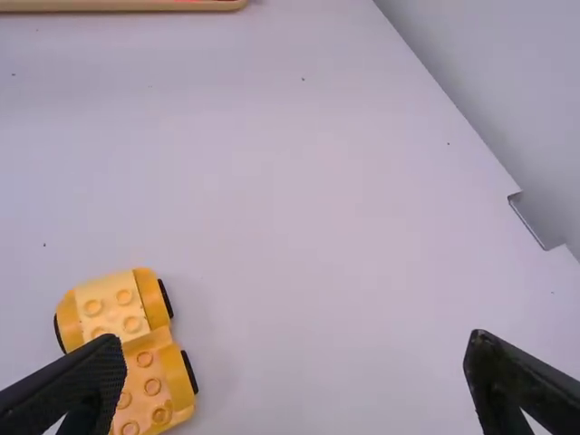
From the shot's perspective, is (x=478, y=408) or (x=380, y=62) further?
(x=380, y=62)

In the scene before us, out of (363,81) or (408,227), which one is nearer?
(408,227)

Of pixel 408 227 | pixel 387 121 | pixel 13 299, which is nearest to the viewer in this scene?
pixel 13 299

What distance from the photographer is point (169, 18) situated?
378 millimetres

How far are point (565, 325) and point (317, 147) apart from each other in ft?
0.88

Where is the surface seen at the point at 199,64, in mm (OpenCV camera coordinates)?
(-92, -157, 355)

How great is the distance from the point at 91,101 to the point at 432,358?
1.136ft

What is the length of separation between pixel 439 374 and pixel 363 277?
0.286 ft

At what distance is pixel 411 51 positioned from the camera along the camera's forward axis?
1.520 ft

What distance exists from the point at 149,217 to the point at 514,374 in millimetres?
246

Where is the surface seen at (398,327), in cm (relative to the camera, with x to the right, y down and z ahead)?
(8.1, 8.0, 26.7)

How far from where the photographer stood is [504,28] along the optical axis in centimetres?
37.6

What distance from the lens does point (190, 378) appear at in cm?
20.4

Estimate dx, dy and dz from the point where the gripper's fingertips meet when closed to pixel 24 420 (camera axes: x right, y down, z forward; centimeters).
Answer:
(-4.7, 0.0, -3.3)

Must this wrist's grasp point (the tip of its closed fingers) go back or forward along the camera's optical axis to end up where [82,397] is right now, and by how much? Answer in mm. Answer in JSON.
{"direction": "back", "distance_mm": 17}

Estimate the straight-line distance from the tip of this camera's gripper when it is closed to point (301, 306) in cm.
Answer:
16.5

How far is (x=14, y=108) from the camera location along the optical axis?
28.2cm

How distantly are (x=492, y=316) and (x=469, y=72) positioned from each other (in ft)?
0.96

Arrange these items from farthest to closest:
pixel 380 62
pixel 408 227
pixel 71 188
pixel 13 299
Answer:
pixel 380 62 > pixel 408 227 > pixel 71 188 > pixel 13 299

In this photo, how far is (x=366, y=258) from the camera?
29.0 cm

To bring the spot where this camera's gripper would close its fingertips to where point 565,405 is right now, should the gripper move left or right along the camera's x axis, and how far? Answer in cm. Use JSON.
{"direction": "right", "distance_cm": 4.7}

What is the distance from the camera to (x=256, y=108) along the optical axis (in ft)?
1.13

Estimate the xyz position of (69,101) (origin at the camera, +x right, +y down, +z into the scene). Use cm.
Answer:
(-18.8, -10.2, 29.8)

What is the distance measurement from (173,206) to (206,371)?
12.3 cm

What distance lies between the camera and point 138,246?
251mm

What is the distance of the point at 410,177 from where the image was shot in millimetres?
348

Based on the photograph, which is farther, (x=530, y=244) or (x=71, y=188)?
(x=530, y=244)
